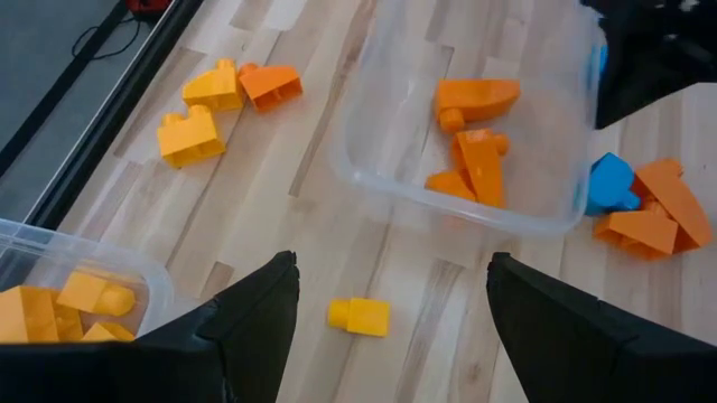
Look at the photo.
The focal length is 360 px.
Question: The small yellow block at 356,314 is to the right of the end effector, true?
Answer: No

Question: how much left or right till im lined up with the blue block at 611,197
A rough figure will do.
Answer: Right 25 centimetres

Question: What distance along the pointing axis separates the jaws from the small yellow block at 356,314? A rough figure will do.
Answer: About 19 centimetres

